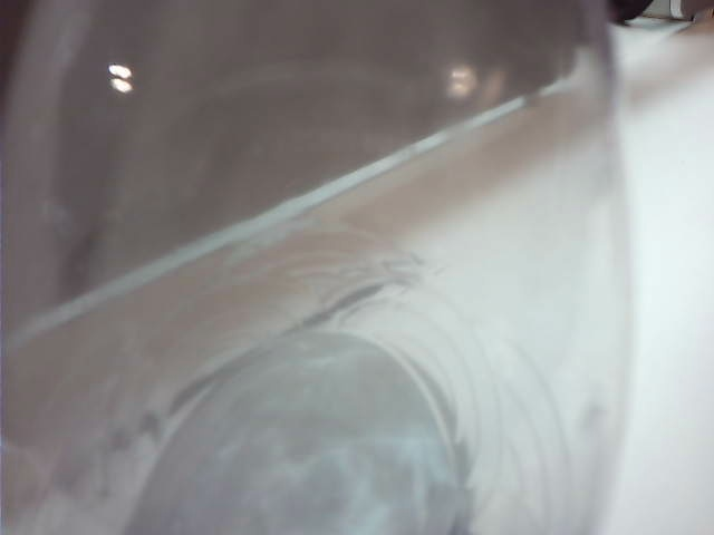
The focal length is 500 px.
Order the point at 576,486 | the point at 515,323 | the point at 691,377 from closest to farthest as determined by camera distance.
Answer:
1. the point at 576,486
2. the point at 691,377
3. the point at 515,323

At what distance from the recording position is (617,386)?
0.270 metres

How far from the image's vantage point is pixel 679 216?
1.262ft

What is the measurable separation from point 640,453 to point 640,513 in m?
0.031

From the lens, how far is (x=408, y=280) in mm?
362

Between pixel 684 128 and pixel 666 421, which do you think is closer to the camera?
pixel 666 421

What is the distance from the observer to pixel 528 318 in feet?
1.046

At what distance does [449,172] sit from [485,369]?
252 millimetres

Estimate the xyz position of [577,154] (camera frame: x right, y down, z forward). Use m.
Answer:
(0.202, -0.110, 0.487)

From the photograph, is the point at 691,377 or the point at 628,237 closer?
the point at 691,377

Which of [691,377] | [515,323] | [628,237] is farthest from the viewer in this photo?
[628,237]

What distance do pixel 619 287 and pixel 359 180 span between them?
0.832 ft

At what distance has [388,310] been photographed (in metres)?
0.334

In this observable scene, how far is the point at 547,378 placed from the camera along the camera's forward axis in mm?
279

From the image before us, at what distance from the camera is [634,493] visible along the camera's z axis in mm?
223

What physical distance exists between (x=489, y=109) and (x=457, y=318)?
33.3 cm

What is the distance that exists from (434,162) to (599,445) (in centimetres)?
33.3

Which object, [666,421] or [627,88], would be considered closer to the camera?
[666,421]

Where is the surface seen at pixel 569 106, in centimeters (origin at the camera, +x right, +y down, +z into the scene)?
(23.2, -18.6, 58.3)

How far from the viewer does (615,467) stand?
0.767 ft

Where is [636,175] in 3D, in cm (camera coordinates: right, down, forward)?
(23.4, -8.1, 44.2)

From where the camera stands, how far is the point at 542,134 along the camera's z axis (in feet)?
1.750

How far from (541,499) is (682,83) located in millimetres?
571
